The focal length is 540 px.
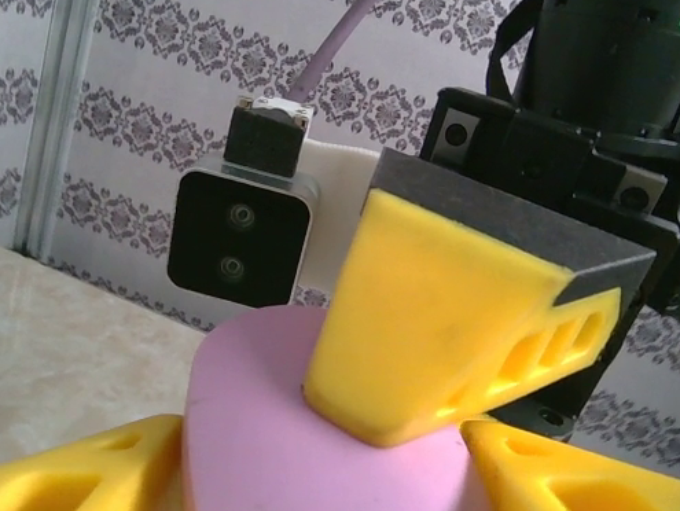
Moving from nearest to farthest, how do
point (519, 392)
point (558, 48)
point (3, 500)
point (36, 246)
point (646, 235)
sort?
point (3, 500)
point (519, 392)
point (646, 235)
point (558, 48)
point (36, 246)

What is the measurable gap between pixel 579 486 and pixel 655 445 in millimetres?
826

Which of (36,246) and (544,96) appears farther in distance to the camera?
(36,246)

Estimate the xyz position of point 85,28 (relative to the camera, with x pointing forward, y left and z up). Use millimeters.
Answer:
(667, 324, 290)

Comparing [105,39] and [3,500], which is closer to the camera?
[3,500]

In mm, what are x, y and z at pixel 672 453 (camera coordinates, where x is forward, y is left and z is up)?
(756, -457, -273)

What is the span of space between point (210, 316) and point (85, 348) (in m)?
0.215

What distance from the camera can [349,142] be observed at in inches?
26.78

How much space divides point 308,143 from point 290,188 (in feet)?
0.069

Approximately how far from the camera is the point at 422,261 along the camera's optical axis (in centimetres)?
8.0

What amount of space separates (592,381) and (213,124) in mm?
636

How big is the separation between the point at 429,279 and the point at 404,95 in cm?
61.2

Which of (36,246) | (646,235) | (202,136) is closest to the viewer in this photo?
(646,235)

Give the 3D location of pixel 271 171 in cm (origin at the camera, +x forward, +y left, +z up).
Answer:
(16.6, 2.1, 2.6)

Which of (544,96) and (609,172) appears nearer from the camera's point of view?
(609,172)

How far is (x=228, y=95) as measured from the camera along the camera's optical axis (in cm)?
68.1

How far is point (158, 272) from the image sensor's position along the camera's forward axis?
773mm

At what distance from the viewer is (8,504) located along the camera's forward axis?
65 mm

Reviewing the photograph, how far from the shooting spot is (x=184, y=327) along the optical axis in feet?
2.297

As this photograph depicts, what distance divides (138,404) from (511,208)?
20.90 inches

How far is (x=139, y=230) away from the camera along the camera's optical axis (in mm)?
757

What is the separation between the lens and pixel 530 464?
7.5cm

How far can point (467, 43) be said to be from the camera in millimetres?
628
